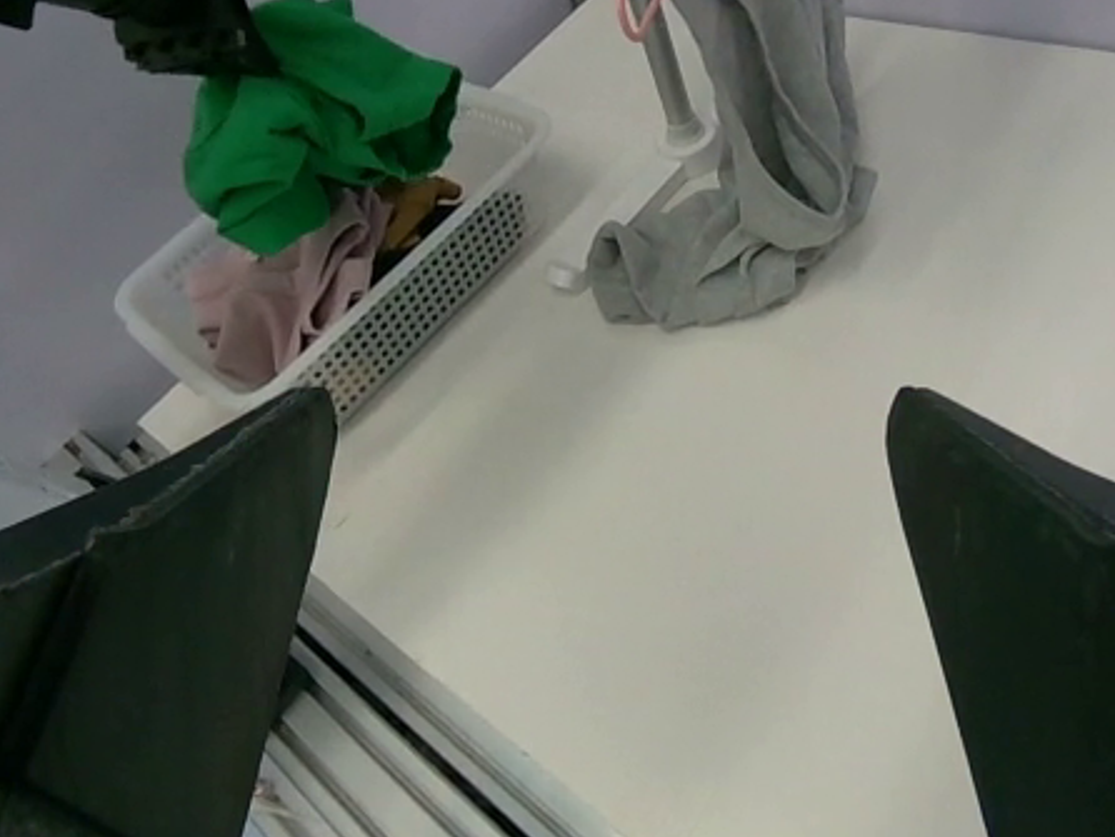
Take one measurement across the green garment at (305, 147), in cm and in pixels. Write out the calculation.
True size: about 17.3 cm
Endpoints: (241, 244), (379, 36)
Size in the image = sqrt((379 - 241)^2 + (244 - 36)^2) = 250 px
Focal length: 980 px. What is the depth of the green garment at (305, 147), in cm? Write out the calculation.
Distance from the camera = focal length * true size / size in the image = 980 * 17.3 / 250 = 67.8 cm
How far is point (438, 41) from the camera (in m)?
1.074
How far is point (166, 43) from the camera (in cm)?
58.9
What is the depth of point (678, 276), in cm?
75.9
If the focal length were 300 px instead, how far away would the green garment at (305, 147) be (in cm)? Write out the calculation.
Distance from the camera = focal length * true size / size in the image = 300 * 17.3 / 250 = 20.8 cm
